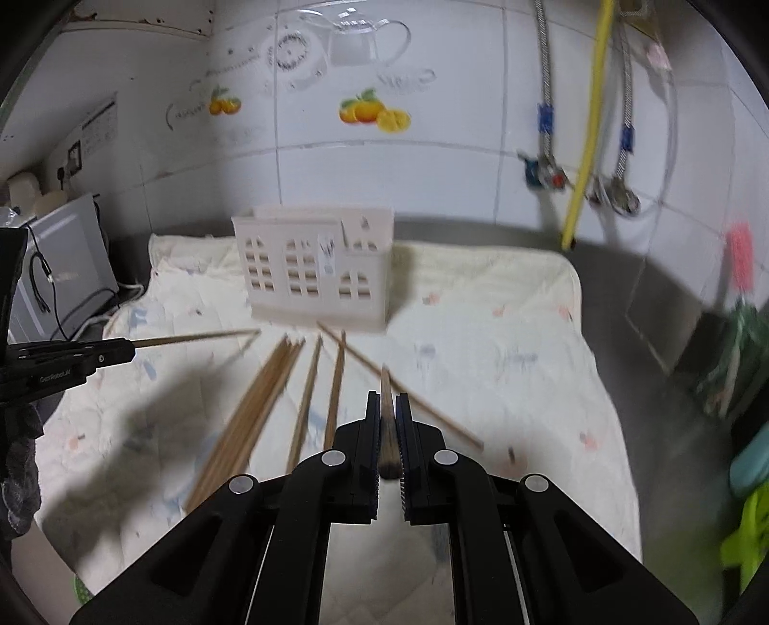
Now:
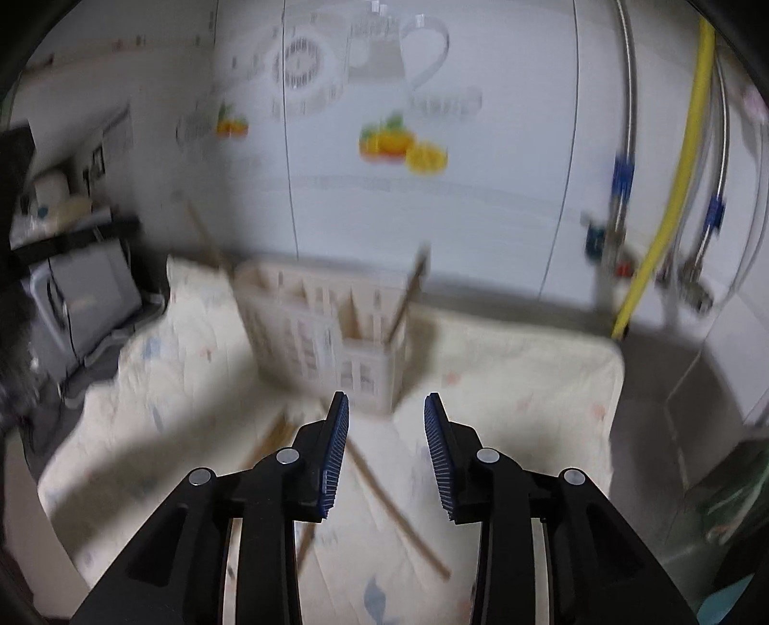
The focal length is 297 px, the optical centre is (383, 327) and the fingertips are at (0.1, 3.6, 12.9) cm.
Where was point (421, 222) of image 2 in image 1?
[391, 170]
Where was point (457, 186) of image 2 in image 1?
[419, 139]
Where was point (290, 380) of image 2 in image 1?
[288, 310]
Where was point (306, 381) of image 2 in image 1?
[305, 305]
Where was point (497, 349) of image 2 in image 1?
[467, 269]
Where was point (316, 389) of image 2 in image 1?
[315, 310]
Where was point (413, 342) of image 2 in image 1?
[393, 271]
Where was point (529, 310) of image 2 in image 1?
[488, 232]
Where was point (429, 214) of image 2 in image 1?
[398, 163]
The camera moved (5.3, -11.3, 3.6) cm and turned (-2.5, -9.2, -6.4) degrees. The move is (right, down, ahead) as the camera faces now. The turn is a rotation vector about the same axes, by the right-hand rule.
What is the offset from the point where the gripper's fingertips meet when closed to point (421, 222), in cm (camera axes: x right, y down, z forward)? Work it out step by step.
In image 1: (391, 170)
Lens distortion: too large to triangulate
Depth ≈ 32.7 cm
Right of the camera ≈ 4.4 cm
Down from the camera ≈ -12.1 cm
From the fingertips = (right, down, depth) - fingertips = (4.4, -12.1, 32.7) - (0.1, 3.6, 12.9) = (4.3, -15.7, 19.8) cm
Between the fingers? no
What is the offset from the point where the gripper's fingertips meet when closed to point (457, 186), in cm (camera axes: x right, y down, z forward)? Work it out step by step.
In image 1: (419, 139)
Lens distortion: too large to triangulate
Depth ≈ 28.8 cm
Right of the camera ≈ 8.0 cm
Down from the camera ≈ -15.2 cm
From the fingertips = (right, down, depth) - fingertips = (8.0, -15.2, 28.8) - (0.1, 3.6, 12.9) = (7.9, -18.8, 15.9) cm
Between the fingers? no
